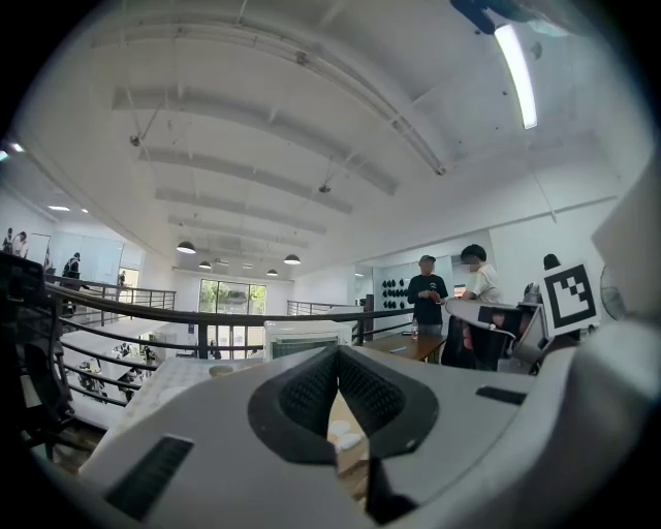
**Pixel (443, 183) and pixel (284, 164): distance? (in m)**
The distance is about 3.051 m.

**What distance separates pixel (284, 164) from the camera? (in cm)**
273.8 cm, roughly.

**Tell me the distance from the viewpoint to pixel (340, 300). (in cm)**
480.2 cm from the camera.

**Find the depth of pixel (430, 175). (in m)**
That's 2.535 m.

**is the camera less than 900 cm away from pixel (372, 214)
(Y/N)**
Y

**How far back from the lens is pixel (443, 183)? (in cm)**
About 227.4 cm.

